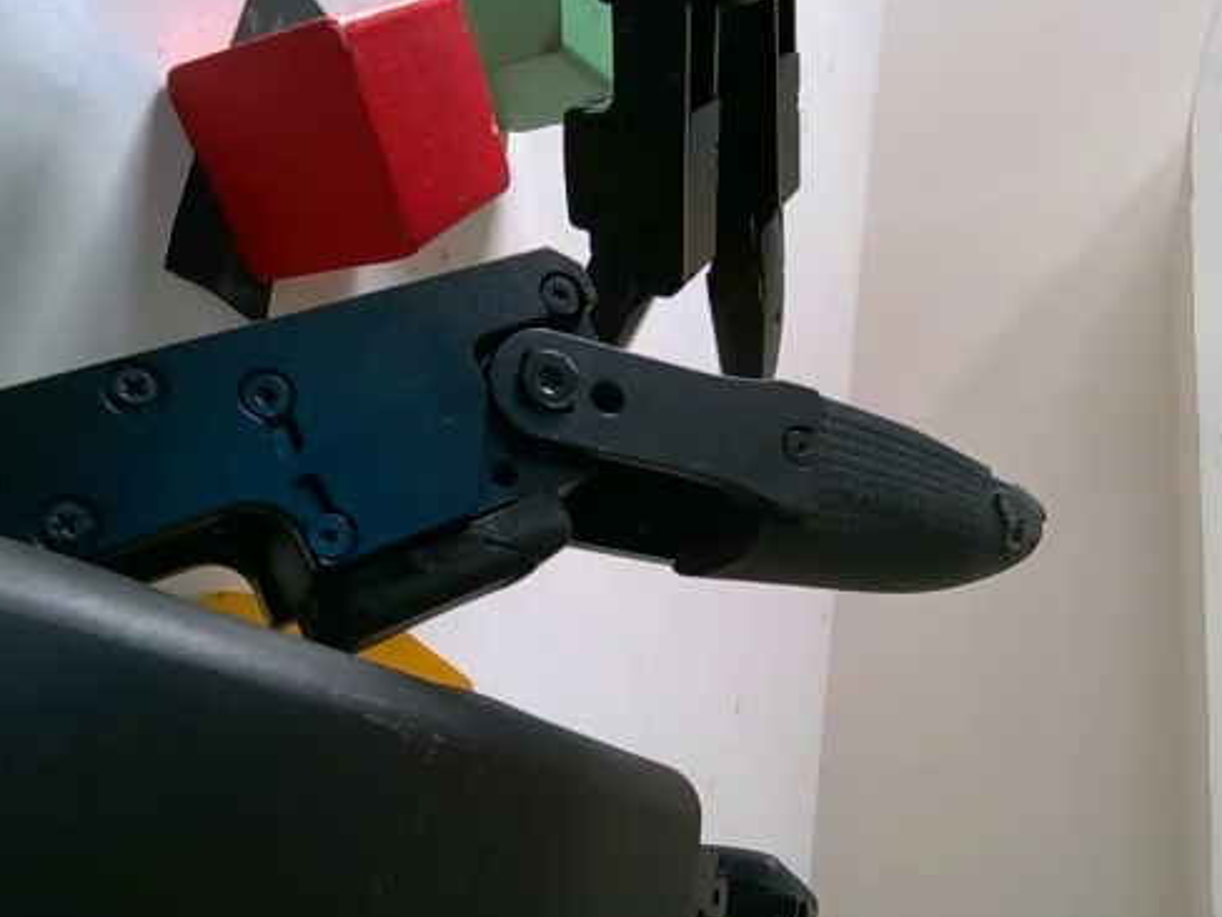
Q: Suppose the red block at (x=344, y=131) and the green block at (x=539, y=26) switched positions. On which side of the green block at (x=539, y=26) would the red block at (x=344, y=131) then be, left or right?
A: right
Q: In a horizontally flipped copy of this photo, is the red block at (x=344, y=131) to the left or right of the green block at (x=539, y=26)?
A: right
